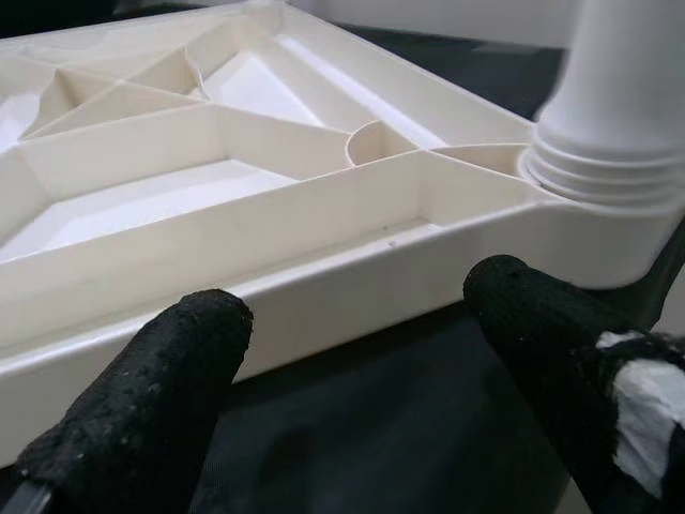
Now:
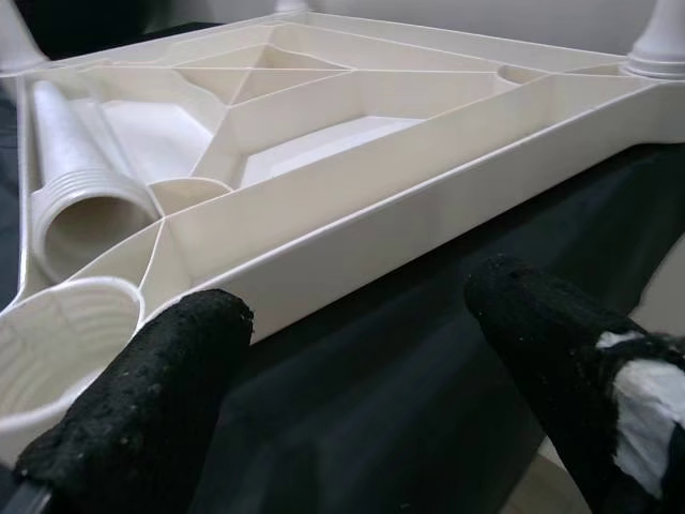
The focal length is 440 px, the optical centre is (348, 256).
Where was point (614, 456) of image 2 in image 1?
on the gripper
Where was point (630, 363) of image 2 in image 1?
on the gripper
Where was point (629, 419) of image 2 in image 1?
on the gripper
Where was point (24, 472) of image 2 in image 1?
on the gripper
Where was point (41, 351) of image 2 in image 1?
out of view
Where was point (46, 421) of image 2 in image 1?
out of view
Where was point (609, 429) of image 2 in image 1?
on the gripper
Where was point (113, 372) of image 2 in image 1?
on the gripper
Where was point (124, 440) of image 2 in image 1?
on the gripper
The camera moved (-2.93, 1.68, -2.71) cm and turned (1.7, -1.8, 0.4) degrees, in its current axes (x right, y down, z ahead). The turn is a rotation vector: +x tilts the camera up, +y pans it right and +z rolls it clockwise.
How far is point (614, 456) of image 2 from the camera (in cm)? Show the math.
Match in image 1: it moves with the camera, so can't triangulate
Depth ≈ 6.1 cm
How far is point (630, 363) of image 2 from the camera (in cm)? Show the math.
Match in image 1: it moves with the camera, so can't triangulate
Depth ≈ 5.7 cm
